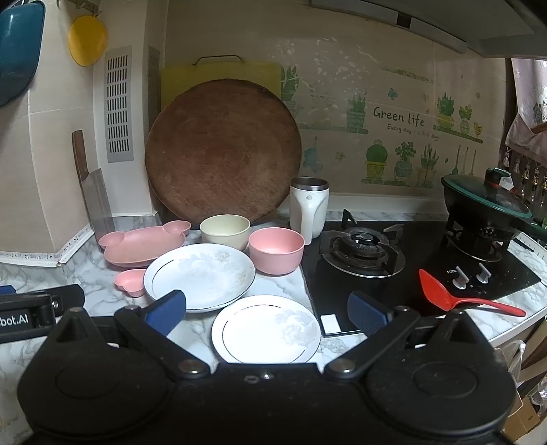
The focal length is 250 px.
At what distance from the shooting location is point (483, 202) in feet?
1.50

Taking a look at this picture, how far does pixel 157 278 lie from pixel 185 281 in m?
0.06

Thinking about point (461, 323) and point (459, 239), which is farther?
point (459, 239)

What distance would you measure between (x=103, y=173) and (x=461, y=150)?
119.1 centimetres

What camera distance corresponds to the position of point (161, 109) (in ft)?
1.94

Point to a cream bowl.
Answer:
(225, 232)

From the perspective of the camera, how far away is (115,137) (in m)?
0.52

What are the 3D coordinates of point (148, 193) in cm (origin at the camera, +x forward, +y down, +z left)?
(59.9, -10.1, 30.5)

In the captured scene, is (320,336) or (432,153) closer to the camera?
(320,336)

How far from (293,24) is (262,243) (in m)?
0.62

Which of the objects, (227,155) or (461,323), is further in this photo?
(227,155)

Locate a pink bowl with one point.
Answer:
(276, 250)

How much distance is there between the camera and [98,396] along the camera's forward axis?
0.04 meters

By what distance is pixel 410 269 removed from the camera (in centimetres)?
50.1

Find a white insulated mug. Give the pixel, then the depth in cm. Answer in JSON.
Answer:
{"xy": [308, 211], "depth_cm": 53.4}

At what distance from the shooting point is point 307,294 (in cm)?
44.8

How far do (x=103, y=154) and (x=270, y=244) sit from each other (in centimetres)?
49.0

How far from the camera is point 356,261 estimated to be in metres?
0.51

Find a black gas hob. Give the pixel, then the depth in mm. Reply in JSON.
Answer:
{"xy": [393, 270], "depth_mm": 461}

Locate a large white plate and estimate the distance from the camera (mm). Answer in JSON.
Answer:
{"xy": [200, 276], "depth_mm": 482}

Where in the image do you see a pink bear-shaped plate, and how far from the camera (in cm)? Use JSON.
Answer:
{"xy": [144, 247], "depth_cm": 56.0}

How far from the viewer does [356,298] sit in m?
0.13

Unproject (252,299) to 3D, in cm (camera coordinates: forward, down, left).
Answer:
(41.1, 10.9, 2.5)
